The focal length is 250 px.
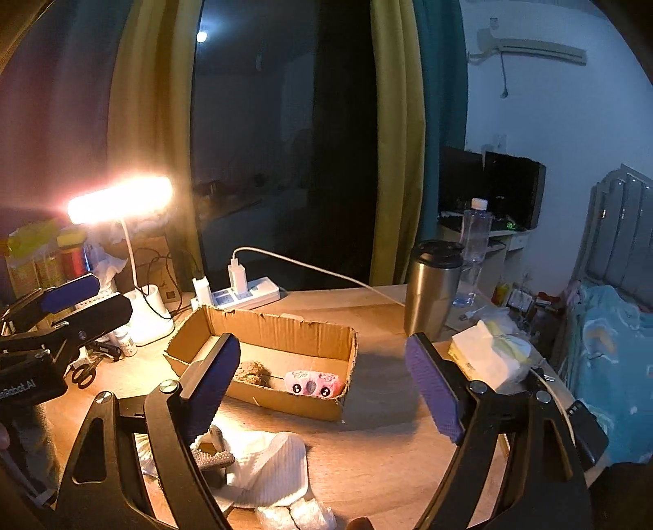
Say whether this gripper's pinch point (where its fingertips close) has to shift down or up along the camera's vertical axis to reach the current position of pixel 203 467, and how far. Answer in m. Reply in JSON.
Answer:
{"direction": "down", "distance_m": 0.166}

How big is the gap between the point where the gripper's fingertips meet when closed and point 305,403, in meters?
0.18

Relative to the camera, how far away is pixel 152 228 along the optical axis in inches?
18.33

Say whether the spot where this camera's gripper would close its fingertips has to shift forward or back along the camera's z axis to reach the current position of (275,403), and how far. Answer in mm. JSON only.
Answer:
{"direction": "forward", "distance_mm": 145}

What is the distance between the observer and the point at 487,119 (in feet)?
4.61

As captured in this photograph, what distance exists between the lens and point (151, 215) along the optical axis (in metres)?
0.47

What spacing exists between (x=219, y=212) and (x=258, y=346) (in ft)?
1.79

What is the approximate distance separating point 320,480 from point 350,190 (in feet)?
3.09

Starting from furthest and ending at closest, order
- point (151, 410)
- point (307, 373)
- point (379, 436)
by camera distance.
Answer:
1. point (307, 373)
2. point (379, 436)
3. point (151, 410)

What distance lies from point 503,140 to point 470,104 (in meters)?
0.44

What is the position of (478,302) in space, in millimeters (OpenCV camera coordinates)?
(355, 83, 493)

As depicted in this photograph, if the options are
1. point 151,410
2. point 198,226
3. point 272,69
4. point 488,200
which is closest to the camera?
point 151,410

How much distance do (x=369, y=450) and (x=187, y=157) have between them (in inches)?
25.61

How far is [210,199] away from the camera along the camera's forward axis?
74.9 cm

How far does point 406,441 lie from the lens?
24.1 cm

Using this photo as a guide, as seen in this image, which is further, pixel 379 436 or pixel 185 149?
pixel 185 149

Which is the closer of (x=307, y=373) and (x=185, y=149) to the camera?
(x=307, y=373)

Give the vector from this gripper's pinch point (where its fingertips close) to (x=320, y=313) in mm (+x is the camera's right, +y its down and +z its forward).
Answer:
(-7, 57, 370)

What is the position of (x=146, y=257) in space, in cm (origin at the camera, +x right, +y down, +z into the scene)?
(-36.6, -1.8, 42.9)

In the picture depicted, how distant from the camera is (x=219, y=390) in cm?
8.6

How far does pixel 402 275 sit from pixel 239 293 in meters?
0.76

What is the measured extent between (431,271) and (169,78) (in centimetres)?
68.8

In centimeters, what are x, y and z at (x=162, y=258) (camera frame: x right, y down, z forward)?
(-34.3, -1.8, 46.0)

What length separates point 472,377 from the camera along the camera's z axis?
302 mm

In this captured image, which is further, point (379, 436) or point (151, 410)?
point (379, 436)

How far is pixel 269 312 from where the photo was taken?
50.2 centimetres

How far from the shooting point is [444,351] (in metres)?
0.38
